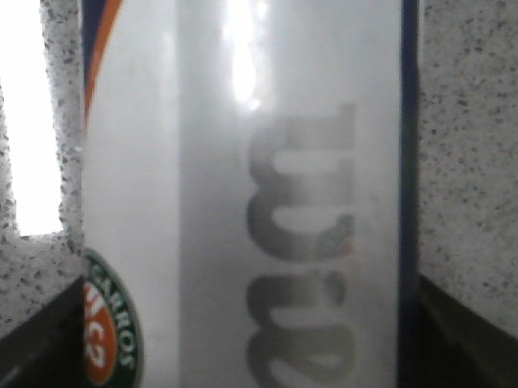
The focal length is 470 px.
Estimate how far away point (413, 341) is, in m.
0.09
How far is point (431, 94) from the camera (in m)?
0.16
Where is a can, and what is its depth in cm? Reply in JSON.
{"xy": [249, 203], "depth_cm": 6.9}
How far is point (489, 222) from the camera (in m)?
0.17
